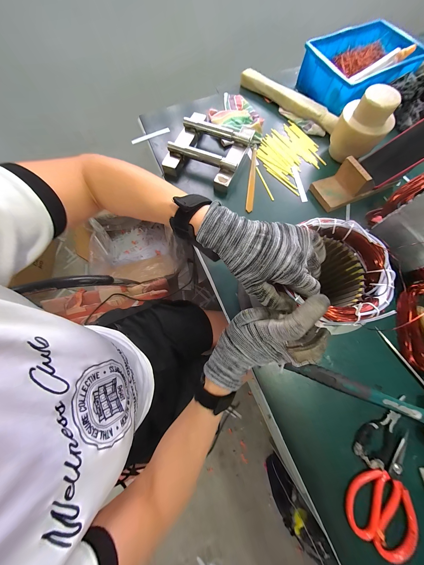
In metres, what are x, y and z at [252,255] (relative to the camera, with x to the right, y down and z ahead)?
(0.043, -0.028, 0.201)

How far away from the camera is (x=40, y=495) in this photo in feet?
0.469

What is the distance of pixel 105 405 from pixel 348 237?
366 millimetres

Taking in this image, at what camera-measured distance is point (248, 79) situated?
0.559 metres

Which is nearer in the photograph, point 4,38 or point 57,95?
point 4,38

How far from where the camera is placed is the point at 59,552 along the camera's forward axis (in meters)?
0.147

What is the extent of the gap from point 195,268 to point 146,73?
1.173 m

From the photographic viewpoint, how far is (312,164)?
0.502m

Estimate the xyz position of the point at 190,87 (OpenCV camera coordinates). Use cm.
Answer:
(-14.2, -129.8, 126.6)

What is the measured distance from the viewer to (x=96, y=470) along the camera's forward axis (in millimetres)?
187

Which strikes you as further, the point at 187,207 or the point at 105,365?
the point at 105,365

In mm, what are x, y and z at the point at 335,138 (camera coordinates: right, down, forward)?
(314, -367, 486)

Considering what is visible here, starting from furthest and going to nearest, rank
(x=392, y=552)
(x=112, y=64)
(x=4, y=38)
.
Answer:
1. (x=112, y=64)
2. (x=4, y=38)
3. (x=392, y=552)

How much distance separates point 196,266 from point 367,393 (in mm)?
924

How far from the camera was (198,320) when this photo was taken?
569 millimetres

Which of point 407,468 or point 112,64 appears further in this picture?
point 112,64

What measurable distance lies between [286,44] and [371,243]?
1.815m

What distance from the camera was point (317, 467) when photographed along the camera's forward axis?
1.029 ft

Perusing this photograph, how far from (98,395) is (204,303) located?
0.897m

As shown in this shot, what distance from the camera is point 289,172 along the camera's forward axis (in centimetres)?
49.2

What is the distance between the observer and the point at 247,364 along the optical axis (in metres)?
0.240

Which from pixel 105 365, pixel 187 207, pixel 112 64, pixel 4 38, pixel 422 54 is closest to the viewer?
pixel 187 207

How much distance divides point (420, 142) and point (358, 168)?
0.300 m
